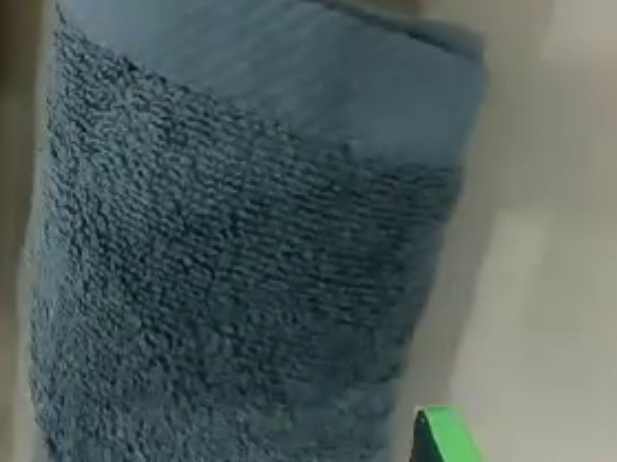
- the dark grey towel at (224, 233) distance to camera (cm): 14.2
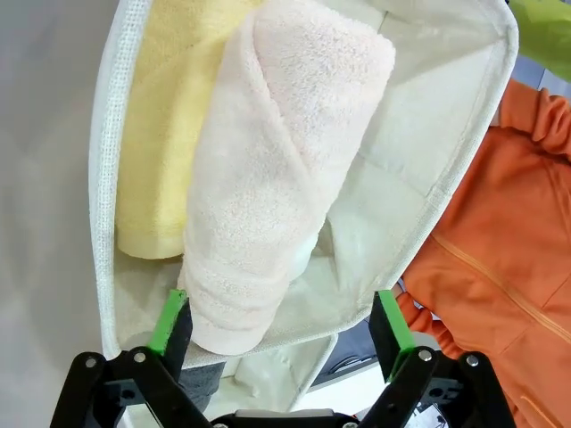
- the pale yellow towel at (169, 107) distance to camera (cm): 15.5
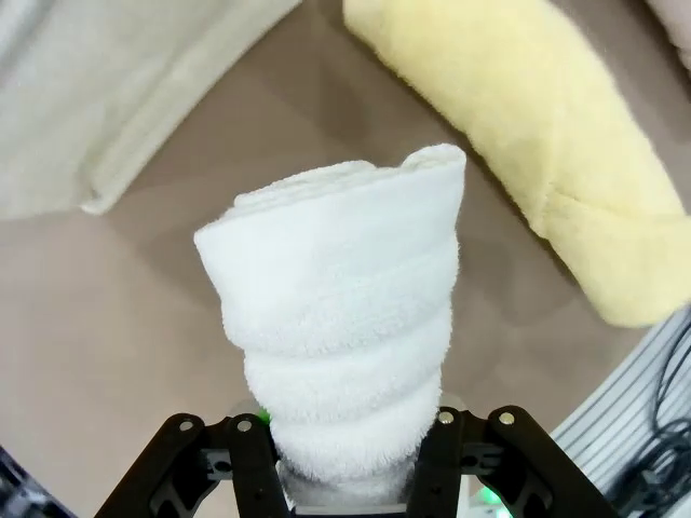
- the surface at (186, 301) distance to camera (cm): 22.1
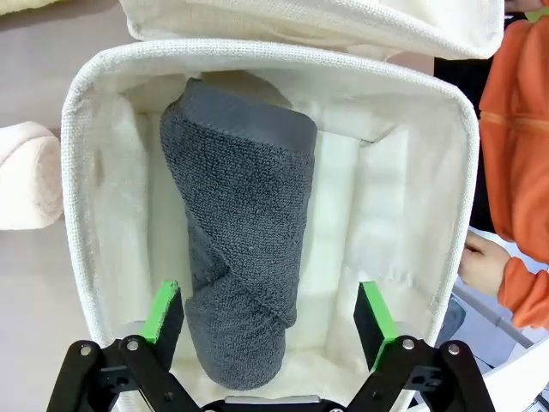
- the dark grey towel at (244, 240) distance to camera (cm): 18.0
